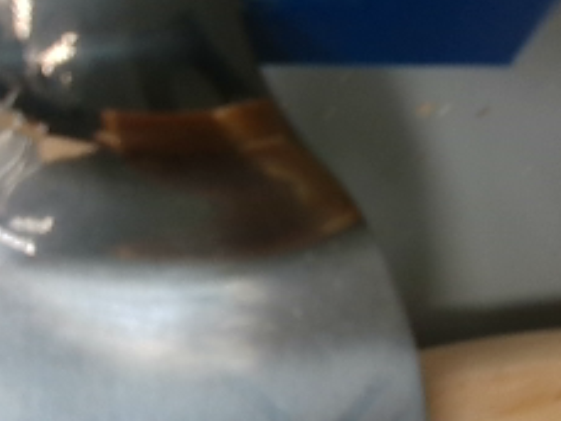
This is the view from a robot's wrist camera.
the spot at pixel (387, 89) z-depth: 0.10 m.
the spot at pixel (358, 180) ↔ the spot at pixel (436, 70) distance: 0.02 m.
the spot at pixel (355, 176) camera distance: 0.10 m.
